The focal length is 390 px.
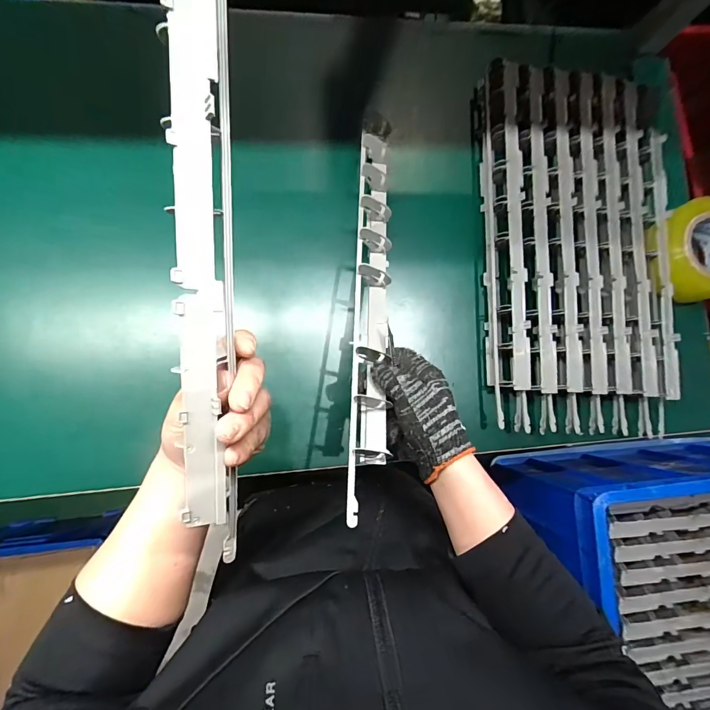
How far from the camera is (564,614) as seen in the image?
0.303 metres

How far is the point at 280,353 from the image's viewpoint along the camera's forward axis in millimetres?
483

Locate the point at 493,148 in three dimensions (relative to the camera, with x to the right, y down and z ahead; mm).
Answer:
(181, -270, 506)

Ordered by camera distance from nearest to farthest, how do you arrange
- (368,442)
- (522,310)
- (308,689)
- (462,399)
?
(308,689)
(368,442)
(522,310)
(462,399)

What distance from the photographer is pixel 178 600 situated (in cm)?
29.7

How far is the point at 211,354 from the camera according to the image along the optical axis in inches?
8.81

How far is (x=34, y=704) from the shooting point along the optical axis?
0.248 metres

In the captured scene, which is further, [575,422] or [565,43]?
[565,43]

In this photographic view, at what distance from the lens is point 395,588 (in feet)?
0.750

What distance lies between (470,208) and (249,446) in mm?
443

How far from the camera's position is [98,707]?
24.5cm

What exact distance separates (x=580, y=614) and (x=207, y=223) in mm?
393

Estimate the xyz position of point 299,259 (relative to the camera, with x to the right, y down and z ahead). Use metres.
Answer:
(-0.071, -0.123, 0.500)

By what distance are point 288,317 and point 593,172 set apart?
1.433 ft

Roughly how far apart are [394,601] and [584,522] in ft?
1.389

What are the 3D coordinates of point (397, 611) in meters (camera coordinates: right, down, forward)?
(0.023, 0.141, 0.213)

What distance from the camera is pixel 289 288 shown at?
49.4 cm

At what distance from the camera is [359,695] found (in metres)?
0.179

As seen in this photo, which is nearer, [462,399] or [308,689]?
[308,689]

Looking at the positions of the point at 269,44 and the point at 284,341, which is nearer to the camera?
the point at 284,341

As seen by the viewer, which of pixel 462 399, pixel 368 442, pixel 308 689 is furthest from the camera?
pixel 462 399

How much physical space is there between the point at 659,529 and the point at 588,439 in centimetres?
23.5

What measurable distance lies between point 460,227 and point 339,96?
25.1 cm
